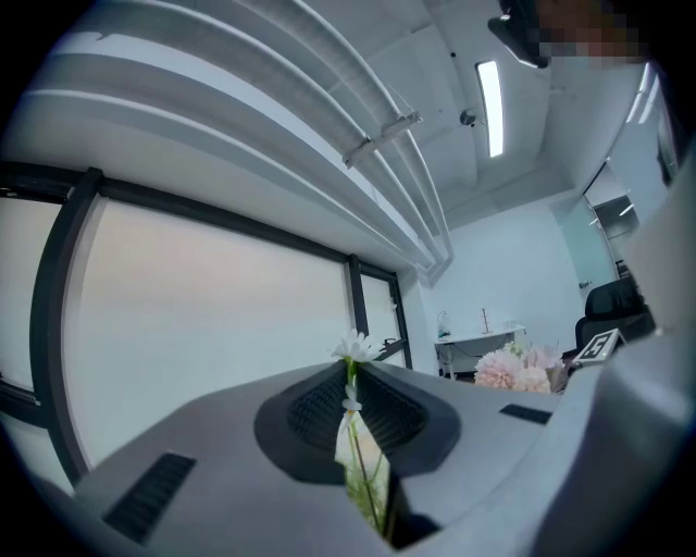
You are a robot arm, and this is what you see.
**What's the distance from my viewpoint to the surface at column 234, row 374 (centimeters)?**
57.6 cm

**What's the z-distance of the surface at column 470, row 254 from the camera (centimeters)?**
234.8 cm

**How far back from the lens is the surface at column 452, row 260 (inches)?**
98.5 in

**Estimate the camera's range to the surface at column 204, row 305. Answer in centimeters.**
56.6 cm

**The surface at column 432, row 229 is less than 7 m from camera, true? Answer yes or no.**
yes

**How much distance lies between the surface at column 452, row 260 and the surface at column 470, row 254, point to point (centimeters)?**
31.3 cm

